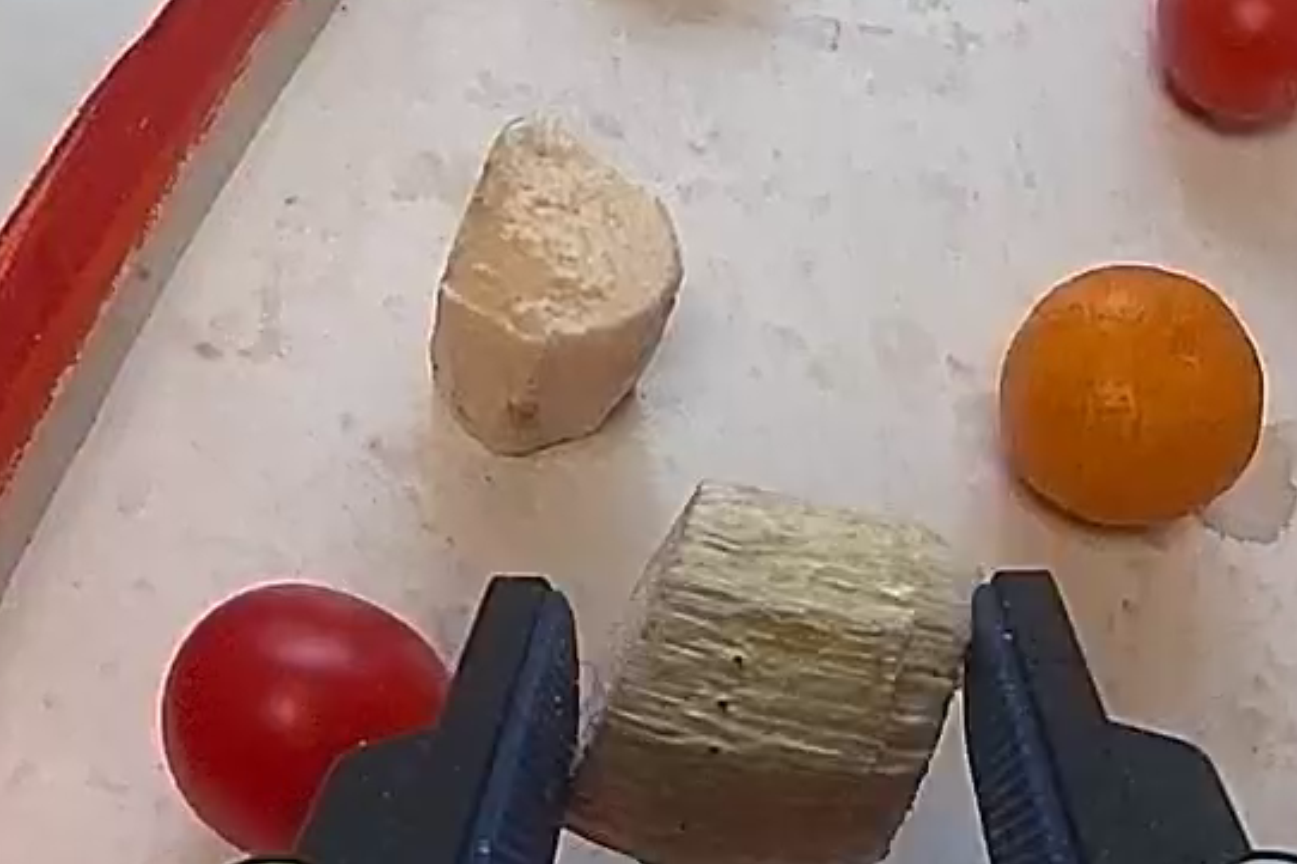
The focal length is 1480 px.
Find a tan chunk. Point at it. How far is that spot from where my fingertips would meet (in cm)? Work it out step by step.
Where the fingertips would meet: at (760, 623), depth ≈ 13.1 cm
Tan chunk: at (790, 659), depth ≈ 11.4 cm
Ahead = object depth - fingertip depth = 11.4 - 13.1 = -1.7 cm
Right of the fingertips ≈ 0.2 cm
Down from the fingertips ≈ -0.2 cm
Distance = √(ahead² + right² + down²) = √((-1.7)² + 0.2² + (-0.2)²) = 1.7 cm
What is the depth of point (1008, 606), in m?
0.113
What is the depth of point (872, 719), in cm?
11.3
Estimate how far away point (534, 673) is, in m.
0.105
